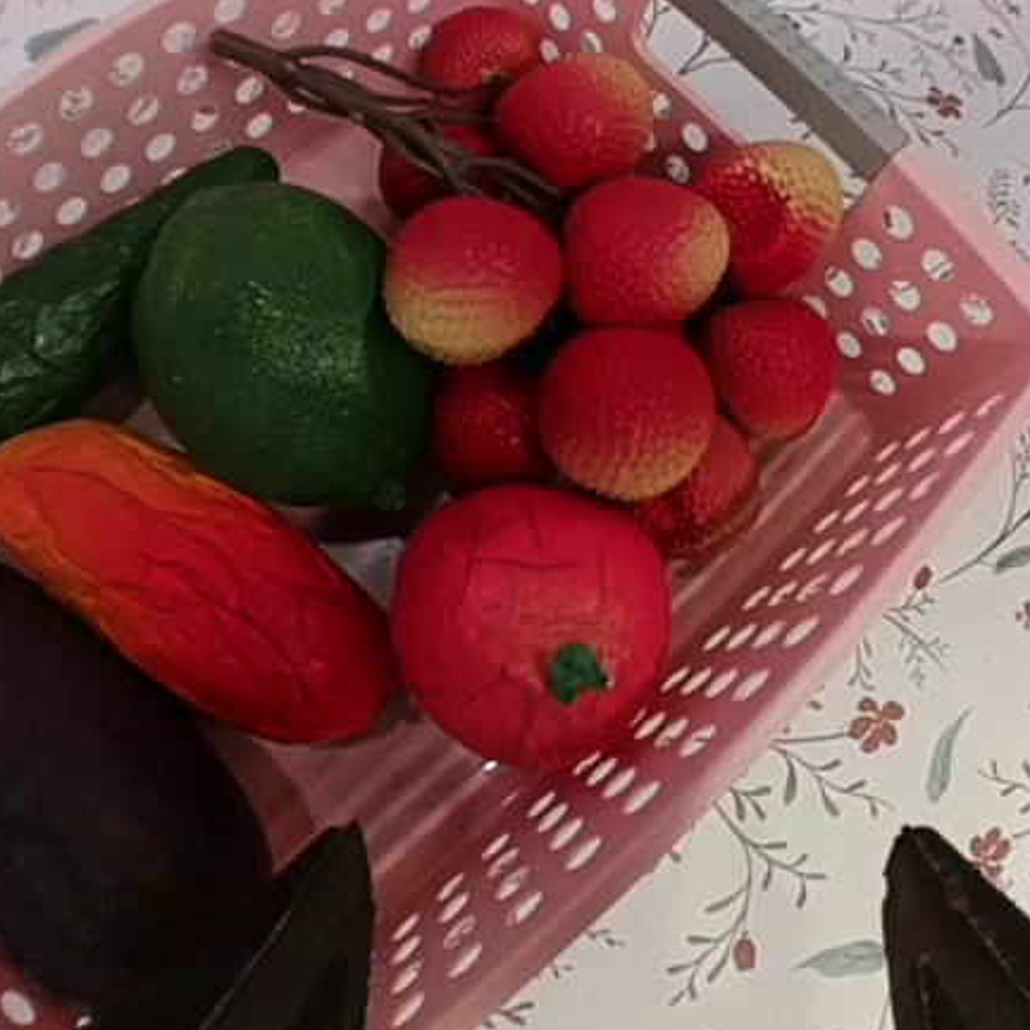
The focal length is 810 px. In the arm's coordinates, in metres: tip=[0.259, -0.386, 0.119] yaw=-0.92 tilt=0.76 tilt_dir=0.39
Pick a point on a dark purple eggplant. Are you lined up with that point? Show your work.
Dark purple eggplant: pixel (79, 818)
Spot straight below the gripper: (548, 799)
Error right in the image: about -0.091 m
Error up in the image: about -0.006 m
Image right, in the arm's axes = (cos(yaw), sin(yaw)) = (cos(-0.92), sin(-0.92)) = (0.606, -0.796)
Image up, in the arm's axes = (-sin(yaw), cos(yaw)) = (0.796, 0.606)
Move = error right * image right + error up * image up = -0.091 * (0.606, -0.796) + (-0.006) * (0.796, 0.606) = (-0.060, 0.069) m
Goal = tip + move = (0.259, -0.386) + (-0.060, 0.069) = (0.199, -0.317) m
Length of the move = sqrt((-0.060)^2 + 0.069^2) = 0.091 m
Lined up (within 0.02 m)? 0.091 >= 0.02, so no
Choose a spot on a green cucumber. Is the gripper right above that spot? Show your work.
Green cucumber: pixel (32, 351)
Spot straight below the gripper: (548, 799)
Error right in the image: about -0.131 m
Error up in the image: about 0.095 m
Image right, in the arm's axes = (cos(yaw), sin(yaw)) = (cos(-0.92), sin(-0.92)) = (0.606, -0.796)
Image up, in the arm's axes = (-sin(yaw), cos(yaw)) = (0.796, 0.606)
Move = error right * image right + error up * image up = -0.131 * (0.606, -0.796) + 0.095 * (0.796, 0.606) = (-0.004, 0.162) m
Goal = tip + move = (0.259, -0.386) + (-0.004, 0.162) = (0.255, -0.224) m
Length of the move = sqrt((-0.004)^2 + 0.162^2) = 0.162 m
Lined up (within 0.02 m)? 0.162 >= 0.02, so no
